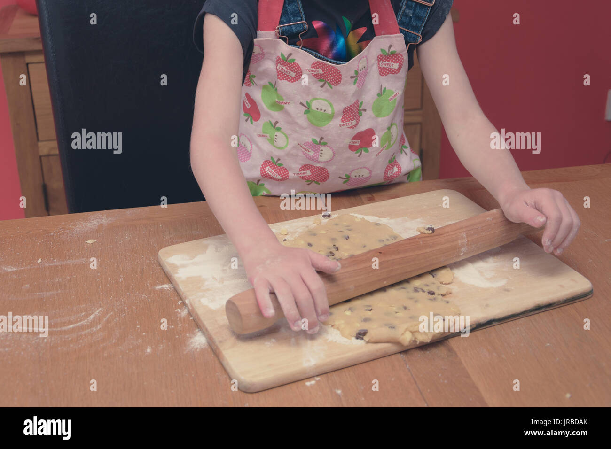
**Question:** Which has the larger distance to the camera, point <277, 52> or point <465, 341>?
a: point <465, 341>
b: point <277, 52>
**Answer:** b

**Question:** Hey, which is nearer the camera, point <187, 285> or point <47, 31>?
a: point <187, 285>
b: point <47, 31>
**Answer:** a

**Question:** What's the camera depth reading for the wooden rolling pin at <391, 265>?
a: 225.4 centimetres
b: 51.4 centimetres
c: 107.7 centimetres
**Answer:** c

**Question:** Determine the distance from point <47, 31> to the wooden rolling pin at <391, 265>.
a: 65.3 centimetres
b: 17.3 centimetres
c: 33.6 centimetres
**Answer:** a

